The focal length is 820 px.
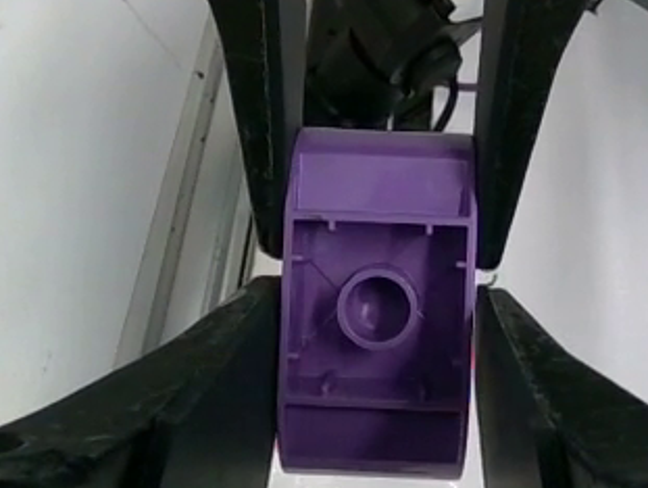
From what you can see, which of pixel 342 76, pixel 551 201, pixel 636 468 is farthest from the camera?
pixel 551 201

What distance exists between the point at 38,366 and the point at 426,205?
0.350 m

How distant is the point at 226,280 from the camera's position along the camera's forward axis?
512 mm

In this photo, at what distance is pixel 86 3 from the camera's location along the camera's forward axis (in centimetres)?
54.3

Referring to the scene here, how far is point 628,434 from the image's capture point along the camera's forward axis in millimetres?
77

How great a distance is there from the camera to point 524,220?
2.128ft

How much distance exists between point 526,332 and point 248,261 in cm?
41.4

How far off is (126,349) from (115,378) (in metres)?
0.376

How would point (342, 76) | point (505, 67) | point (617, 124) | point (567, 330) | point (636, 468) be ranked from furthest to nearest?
point (617, 124) → point (567, 330) → point (342, 76) → point (505, 67) → point (636, 468)

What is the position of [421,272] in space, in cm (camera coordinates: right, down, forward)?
(1.7, 0.5, 14.0)

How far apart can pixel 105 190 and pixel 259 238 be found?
0.370 meters

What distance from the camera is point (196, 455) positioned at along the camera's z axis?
9.6 cm

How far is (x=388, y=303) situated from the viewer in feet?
0.464

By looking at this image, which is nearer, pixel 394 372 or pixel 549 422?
pixel 549 422

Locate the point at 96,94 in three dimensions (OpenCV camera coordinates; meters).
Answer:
(-0.139, -0.093, 0.520)

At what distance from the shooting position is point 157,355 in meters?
0.108

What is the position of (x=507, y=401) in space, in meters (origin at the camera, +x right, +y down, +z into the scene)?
(0.023, 0.019, 0.099)

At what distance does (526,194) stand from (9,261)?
0.396m

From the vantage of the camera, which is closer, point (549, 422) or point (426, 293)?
point (549, 422)

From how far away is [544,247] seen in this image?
2.127 feet

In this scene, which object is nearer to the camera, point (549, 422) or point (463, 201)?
point (549, 422)

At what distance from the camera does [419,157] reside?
14.1 centimetres

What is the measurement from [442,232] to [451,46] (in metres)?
0.376
